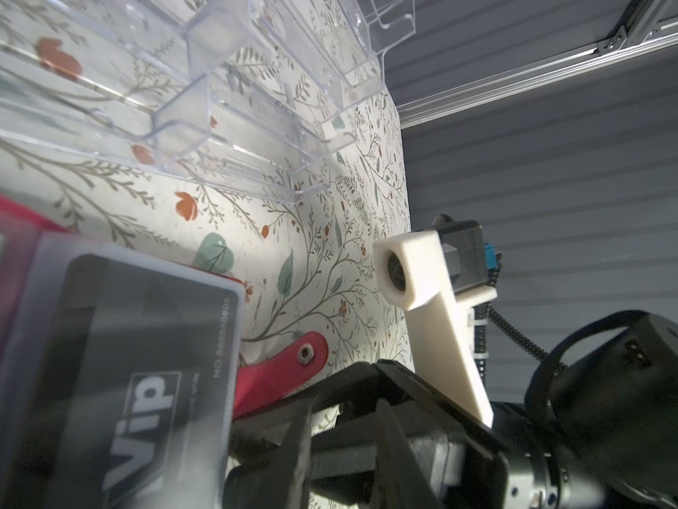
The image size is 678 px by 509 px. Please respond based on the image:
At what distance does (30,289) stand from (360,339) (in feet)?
0.844

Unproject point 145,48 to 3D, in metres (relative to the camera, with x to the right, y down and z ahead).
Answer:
(-0.078, -0.078, 0.115)

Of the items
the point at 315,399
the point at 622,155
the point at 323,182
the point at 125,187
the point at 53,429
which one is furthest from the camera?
the point at 622,155

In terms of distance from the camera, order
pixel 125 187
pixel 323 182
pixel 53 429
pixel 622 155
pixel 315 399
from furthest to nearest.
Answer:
pixel 622 155 > pixel 323 182 > pixel 315 399 > pixel 125 187 > pixel 53 429

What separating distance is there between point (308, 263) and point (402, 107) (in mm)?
614

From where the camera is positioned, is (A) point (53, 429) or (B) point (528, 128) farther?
(B) point (528, 128)

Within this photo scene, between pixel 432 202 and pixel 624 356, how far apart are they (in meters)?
0.592

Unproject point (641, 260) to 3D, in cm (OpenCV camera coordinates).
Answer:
(56.4, 1.0, 52.4)

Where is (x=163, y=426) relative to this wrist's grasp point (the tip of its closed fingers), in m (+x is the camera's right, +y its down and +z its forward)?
(-0.053, -0.003, -0.011)

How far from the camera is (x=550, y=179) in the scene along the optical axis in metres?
0.587

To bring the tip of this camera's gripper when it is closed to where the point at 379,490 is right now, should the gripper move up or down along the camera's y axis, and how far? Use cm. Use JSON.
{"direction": "down", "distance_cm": 1.7}

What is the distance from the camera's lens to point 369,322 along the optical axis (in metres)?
0.322

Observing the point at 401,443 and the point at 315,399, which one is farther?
the point at 315,399

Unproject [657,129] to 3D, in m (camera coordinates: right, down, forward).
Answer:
(0.590, -0.217, 0.521)

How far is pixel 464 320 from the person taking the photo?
12.4cm

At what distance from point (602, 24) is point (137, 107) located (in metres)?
0.771

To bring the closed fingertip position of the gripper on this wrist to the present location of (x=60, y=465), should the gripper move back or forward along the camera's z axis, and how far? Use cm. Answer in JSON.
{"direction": "back", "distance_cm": 3.0}

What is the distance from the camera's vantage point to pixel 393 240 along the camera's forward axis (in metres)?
0.123

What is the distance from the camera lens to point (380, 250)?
0.135 meters

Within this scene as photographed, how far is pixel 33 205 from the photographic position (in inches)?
3.17

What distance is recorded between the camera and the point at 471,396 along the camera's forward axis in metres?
0.119

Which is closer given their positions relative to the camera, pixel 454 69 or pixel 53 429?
pixel 53 429

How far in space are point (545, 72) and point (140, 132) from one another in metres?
0.763

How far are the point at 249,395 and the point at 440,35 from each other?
617 mm

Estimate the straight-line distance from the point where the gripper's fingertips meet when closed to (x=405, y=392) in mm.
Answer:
46

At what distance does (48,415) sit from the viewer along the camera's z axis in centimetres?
6.4

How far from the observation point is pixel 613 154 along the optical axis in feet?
1.790
